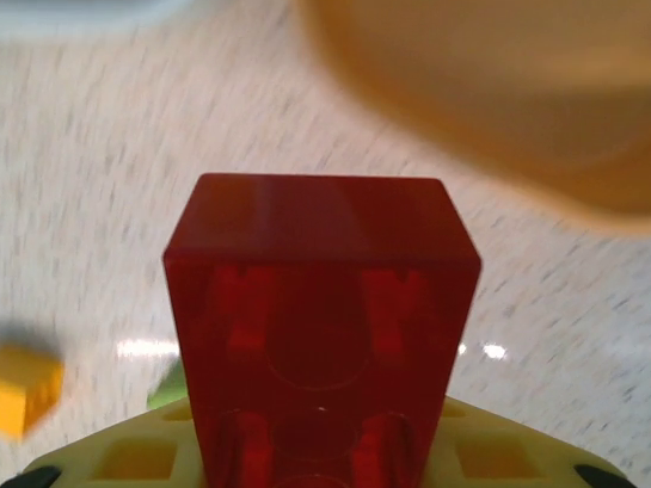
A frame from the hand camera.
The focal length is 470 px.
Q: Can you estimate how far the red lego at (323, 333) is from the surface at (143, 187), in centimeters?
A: 20.0 cm
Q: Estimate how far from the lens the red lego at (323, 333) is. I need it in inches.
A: 1.9 in
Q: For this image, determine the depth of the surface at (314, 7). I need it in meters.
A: 0.149 m
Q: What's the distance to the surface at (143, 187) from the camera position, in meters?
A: 0.225 m
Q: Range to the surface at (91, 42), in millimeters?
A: 210 mm
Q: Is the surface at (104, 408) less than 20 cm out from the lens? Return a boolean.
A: false
